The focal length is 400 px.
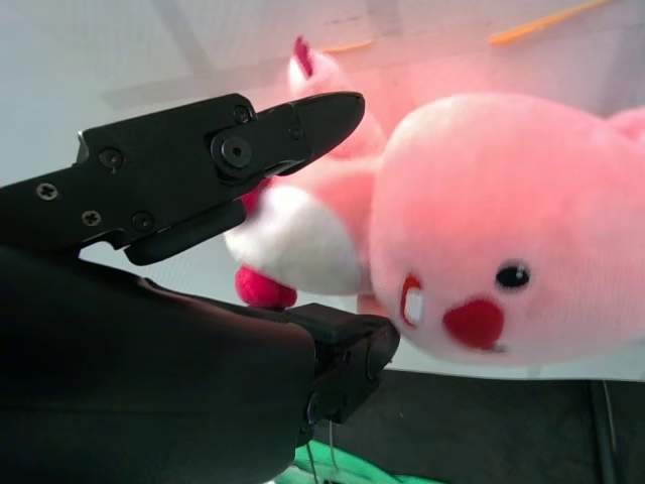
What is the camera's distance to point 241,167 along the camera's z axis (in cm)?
8.5

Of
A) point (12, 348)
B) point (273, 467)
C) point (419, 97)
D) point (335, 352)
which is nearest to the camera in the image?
point (12, 348)

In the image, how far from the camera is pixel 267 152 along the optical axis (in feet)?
0.293

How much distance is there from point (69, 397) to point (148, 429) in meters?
0.013

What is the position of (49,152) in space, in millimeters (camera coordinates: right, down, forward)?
(-185, -62, 264)

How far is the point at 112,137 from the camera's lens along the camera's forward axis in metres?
0.068

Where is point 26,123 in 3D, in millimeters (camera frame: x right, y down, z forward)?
(-187, -76, 246)

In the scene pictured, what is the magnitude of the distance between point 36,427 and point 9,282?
1.9cm

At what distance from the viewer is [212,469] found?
0.228ft

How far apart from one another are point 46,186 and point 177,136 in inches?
0.95

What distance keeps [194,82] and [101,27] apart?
0.046 m

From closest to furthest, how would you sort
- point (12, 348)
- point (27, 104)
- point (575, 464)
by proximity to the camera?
1. point (12, 348)
2. point (27, 104)
3. point (575, 464)

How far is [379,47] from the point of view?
165mm

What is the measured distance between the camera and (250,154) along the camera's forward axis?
0.086 m

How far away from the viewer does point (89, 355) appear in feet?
0.180

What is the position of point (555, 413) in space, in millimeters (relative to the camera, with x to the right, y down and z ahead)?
(320, 235, 546)

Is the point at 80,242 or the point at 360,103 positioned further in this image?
the point at 360,103

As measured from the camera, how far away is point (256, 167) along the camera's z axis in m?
0.088

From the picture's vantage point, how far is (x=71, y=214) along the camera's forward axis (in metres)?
0.064

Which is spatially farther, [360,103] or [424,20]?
[424,20]

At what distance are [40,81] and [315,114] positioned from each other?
20.0 centimetres

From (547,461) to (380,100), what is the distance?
56.4cm

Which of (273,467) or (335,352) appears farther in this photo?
(335,352)
